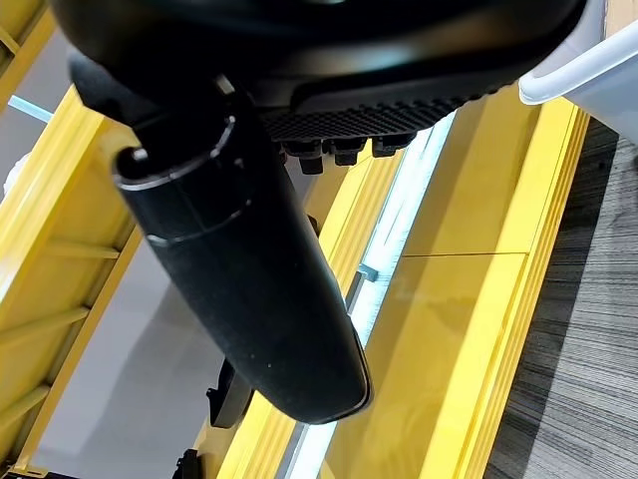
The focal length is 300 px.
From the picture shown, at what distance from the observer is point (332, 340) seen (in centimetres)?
7.8

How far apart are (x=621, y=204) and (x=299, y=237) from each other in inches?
35.83

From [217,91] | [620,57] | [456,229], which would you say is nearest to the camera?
[217,91]

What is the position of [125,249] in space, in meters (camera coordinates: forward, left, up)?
(0.662, 0.421, -0.002)

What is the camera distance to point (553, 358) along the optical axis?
65.5 centimetres

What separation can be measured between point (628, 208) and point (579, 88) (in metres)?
0.482

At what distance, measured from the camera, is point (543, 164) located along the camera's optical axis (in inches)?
25.61

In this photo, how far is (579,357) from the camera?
61.4cm

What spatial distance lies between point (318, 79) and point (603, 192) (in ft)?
3.096

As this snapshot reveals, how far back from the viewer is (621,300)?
0.590 m

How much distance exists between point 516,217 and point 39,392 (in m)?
1.113

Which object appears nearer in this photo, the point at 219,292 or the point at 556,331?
the point at 219,292

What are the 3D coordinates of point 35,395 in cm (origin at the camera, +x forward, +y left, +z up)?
(64.8, 61.1, -31.8)

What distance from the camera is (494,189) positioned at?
2.458 feet

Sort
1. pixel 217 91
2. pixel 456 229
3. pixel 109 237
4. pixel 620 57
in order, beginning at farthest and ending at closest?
pixel 456 229, pixel 109 237, pixel 620 57, pixel 217 91

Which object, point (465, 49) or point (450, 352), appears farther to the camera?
point (450, 352)

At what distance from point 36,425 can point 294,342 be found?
98.5 centimetres

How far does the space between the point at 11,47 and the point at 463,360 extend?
1.119 metres

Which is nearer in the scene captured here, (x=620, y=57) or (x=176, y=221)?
(x=176, y=221)

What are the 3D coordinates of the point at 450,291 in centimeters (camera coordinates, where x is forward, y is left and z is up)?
(73.4, -32.3, -10.4)

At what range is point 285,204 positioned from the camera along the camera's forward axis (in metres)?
0.062

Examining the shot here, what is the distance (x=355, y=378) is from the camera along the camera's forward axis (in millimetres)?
88

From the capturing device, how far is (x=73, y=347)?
691 millimetres
